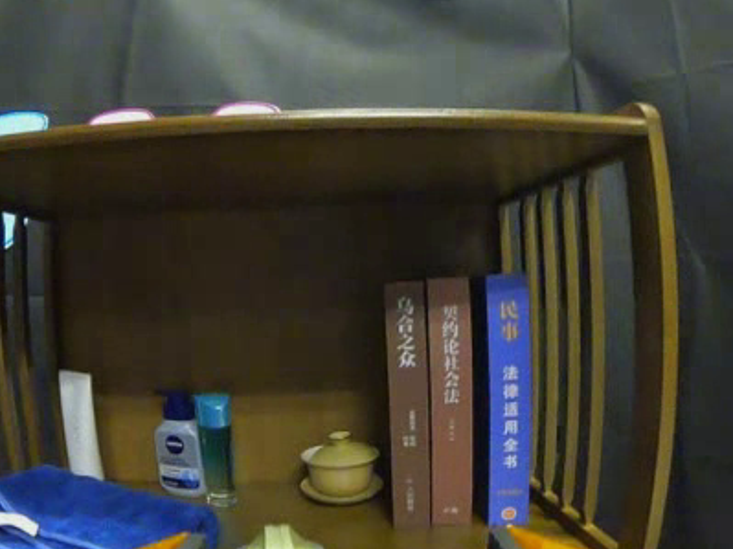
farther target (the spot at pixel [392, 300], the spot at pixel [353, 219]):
spot at pixel [353, 219]
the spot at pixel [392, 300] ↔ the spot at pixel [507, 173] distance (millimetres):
167
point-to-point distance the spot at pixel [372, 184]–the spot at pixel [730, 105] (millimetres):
738
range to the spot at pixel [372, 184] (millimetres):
559
